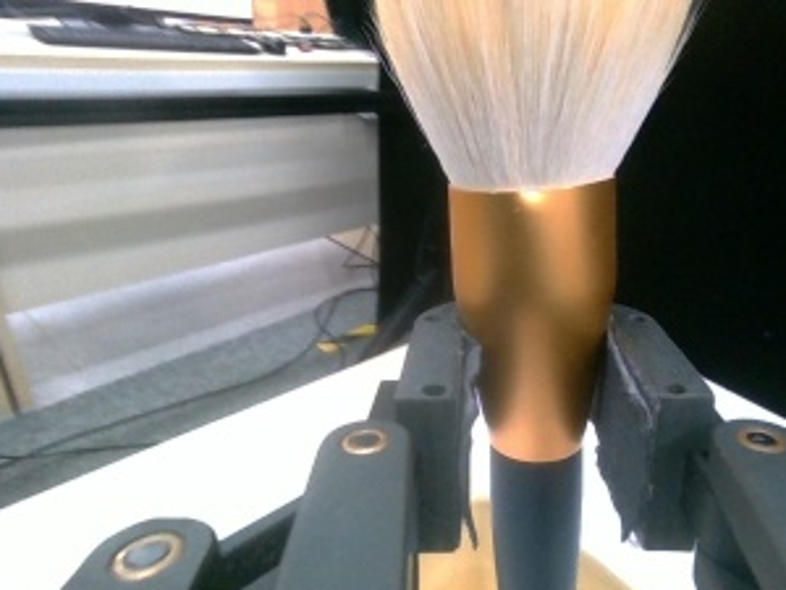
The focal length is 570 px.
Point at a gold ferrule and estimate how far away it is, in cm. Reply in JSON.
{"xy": [533, 237], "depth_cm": 8.1}
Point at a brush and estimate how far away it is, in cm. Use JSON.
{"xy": [533, 74], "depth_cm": 7.5}
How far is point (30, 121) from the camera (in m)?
0.719
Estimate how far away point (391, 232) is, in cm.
132.4
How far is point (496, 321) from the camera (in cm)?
8.6
